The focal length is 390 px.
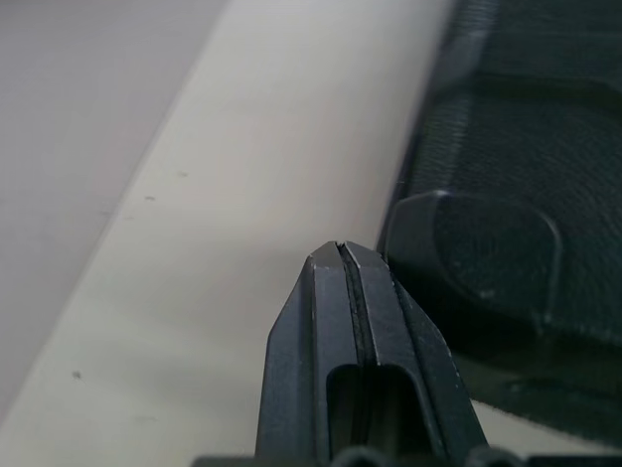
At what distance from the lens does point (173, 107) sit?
185 mm

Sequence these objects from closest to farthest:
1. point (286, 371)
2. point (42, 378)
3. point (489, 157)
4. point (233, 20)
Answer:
point (286, 371) < point (489, 157) < point (42, 378) < point (233, 20)

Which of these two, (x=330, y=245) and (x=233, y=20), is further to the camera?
(x=233, y=20)

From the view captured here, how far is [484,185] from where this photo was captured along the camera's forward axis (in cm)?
7.9

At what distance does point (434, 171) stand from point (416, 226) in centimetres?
1.5

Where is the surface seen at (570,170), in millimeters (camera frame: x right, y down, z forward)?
(52, -13, 78)

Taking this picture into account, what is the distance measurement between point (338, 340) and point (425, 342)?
15 mm

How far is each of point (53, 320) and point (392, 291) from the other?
14.2 cm

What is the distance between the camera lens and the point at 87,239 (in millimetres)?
163

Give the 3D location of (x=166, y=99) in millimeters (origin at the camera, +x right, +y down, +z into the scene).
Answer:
(-70, -64, 188)

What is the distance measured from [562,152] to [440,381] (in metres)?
0.055

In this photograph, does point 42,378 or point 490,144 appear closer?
point 490,144

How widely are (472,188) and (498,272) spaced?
0.019m

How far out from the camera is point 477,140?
3.41 inches

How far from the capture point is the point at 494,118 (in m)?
0.089

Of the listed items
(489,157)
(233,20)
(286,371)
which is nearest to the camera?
(286,371)

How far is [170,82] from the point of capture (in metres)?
0.193

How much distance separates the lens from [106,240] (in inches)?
6.31

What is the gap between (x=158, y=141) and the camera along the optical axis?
17.8 centimetres

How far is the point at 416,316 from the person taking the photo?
0.068 metres

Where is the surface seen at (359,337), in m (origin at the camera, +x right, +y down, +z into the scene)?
(0.008, 0.017, 0.064)
